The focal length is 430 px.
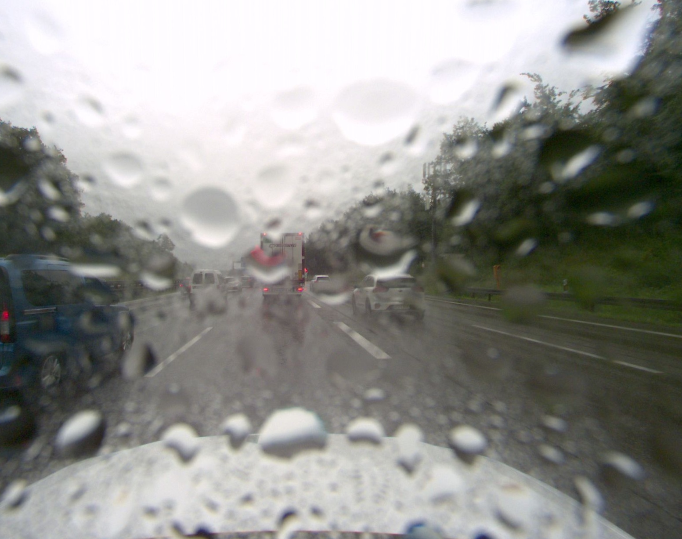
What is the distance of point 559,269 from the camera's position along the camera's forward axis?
24842 mm

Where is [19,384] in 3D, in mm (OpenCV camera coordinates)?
(-3386, 1190, 3998)

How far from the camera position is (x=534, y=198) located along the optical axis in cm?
3135

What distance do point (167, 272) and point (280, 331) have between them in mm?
7279

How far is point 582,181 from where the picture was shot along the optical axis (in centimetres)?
2769

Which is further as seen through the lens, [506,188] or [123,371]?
[506,188]

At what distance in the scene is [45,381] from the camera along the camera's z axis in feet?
15.3

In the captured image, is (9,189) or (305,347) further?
(9,189)

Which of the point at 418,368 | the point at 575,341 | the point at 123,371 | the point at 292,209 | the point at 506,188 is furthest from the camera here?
the point at 506,188

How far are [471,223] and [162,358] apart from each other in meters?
33.4

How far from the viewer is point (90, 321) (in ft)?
19.3

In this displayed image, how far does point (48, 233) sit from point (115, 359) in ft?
266

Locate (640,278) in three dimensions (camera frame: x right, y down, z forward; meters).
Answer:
(11.68, 0.35, 19.10)

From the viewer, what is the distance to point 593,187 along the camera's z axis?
28.2 metres

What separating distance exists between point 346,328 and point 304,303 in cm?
1324

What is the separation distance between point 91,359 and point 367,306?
8413 mm

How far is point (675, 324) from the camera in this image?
13.5m

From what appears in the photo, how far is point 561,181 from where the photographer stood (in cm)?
2937

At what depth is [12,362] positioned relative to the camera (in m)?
4.04

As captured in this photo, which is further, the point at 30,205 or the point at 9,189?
the point at 30,205

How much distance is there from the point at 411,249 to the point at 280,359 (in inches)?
2332

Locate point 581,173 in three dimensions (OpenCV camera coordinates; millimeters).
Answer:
(13773, -5572, 27662)

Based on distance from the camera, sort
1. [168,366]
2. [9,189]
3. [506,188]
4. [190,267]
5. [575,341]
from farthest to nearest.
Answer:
[9,189] → [506,188] → [190,267] → [575,341] → [168,366]
